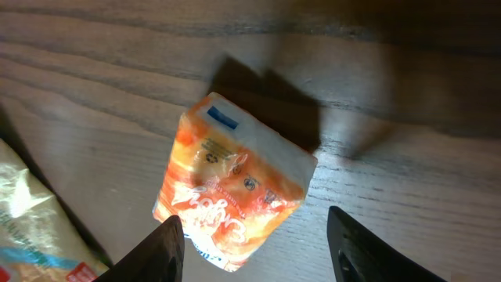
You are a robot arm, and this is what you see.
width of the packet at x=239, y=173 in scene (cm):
4.9
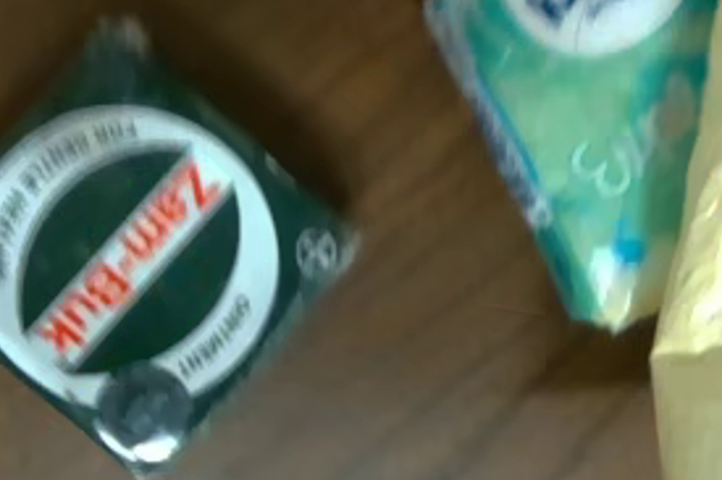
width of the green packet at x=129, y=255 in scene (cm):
6.1
